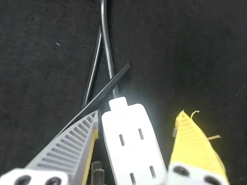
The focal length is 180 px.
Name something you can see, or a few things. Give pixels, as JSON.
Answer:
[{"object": "smooth white slotted outlet", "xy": [129, 148]}]

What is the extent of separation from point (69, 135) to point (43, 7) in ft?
0.351

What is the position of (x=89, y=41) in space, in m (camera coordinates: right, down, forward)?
(-0.024, -0.040, 0.144)

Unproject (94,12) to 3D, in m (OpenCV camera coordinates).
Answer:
(-0.021, -0.065, 0.147)

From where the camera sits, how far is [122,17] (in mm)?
151

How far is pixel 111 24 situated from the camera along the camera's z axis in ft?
0.491

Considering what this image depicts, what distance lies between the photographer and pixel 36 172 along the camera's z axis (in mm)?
71

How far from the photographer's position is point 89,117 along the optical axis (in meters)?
0.115

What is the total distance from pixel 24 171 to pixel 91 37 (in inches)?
4.21

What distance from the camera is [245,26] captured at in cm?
16.4

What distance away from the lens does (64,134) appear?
9.7 cm

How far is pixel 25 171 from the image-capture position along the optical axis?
7.1 cm

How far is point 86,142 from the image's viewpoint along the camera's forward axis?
96mm

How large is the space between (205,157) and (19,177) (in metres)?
0.081
